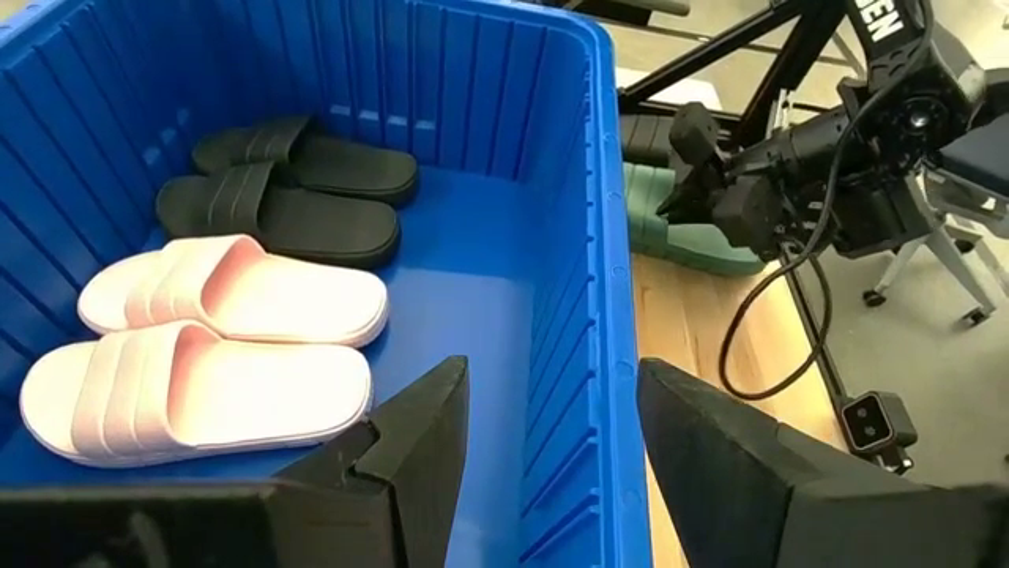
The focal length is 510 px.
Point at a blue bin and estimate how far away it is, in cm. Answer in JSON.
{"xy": [467, 84], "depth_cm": 52.5}
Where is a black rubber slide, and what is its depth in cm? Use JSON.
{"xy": [309, 226], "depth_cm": 49.2}
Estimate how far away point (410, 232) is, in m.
0.548
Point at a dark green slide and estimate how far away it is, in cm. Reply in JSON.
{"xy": [691, 245], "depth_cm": 56.6}
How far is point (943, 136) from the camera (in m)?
0.373
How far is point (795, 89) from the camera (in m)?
0.649
